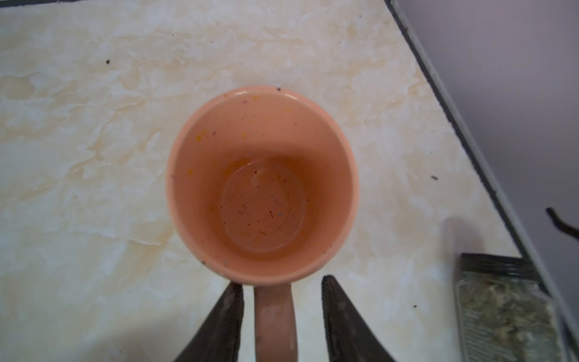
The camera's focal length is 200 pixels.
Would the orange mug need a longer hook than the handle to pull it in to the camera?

Yes.

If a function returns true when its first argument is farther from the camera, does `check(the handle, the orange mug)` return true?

No.

